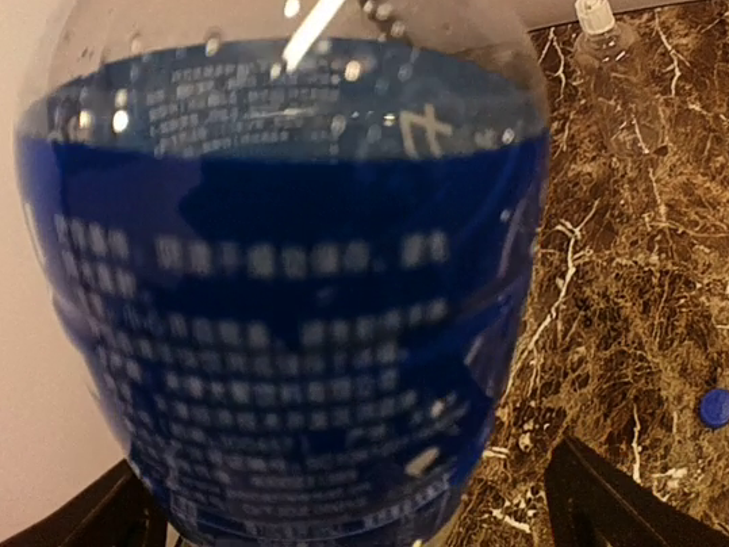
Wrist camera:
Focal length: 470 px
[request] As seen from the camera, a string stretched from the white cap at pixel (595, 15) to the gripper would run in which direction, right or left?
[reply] Left.
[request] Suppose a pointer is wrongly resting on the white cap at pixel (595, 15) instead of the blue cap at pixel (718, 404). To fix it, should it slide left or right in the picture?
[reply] Right.
